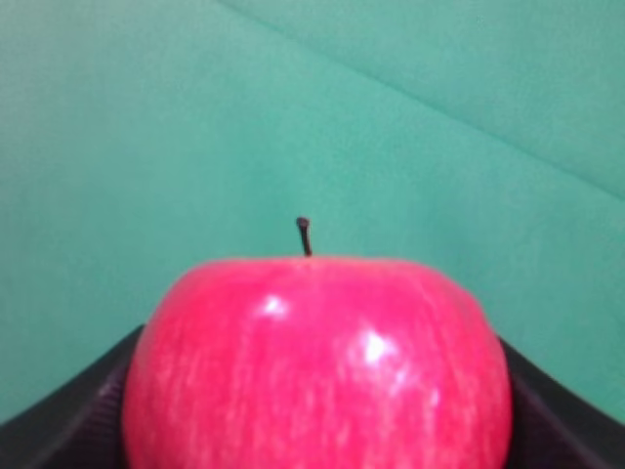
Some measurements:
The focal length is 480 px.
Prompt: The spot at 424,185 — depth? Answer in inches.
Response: approx. 6.7 in

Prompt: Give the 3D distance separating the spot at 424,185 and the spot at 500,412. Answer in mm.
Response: approx. 89 mm

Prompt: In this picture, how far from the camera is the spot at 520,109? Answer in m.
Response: approx. 0.174 m

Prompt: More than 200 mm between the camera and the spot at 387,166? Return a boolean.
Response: false

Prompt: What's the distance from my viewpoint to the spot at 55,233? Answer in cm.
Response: approx. 16.5 cm

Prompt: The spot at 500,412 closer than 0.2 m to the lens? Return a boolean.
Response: true

